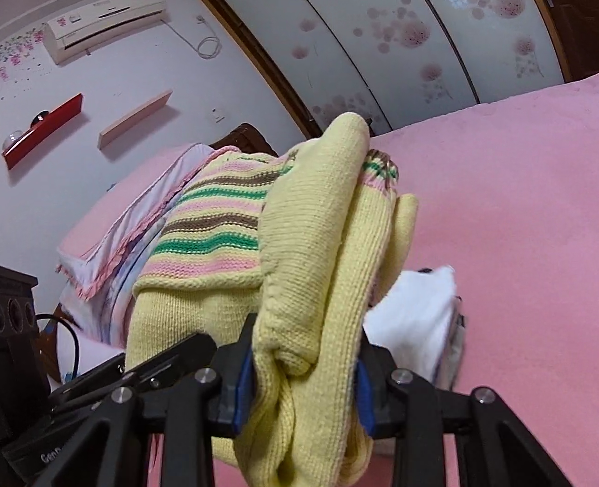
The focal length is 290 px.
Depth to the spot at pixel (109,59), please. Use inches.
=> The spot at pixel (109,59) sits about 45.6 inches away.
How far off is the spot at pixel (251,255) from whoever took this picture in inches?
=> That's 5.4 inches.
Find out if the spot at pixel (241,457) is farther than 9.3 inches from the camera
=> No.
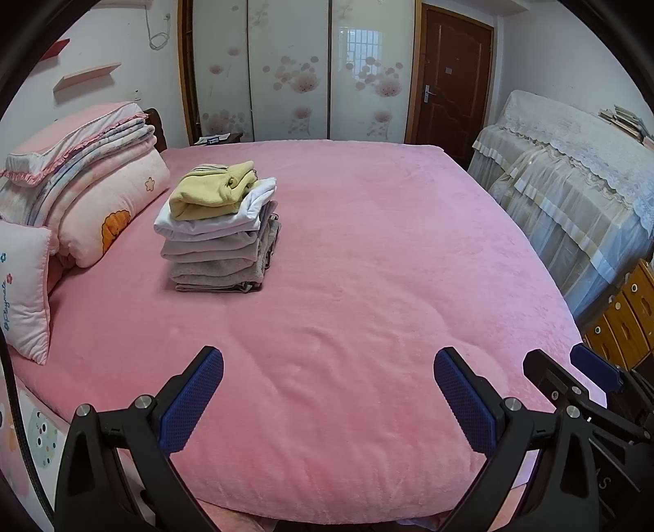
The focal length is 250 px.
Depth to the spot at pixel (266,258), please. Use inches.
=> The spot at pixel (266,258) sits about 23.9 inches away.
How far off is the spot at pixel (194,432) from whoever took this picture in inches?
=> That's 12.4 inches.
Find out if the spot at pixel (358,243) is farther than 46 inches from the camera
=> No.
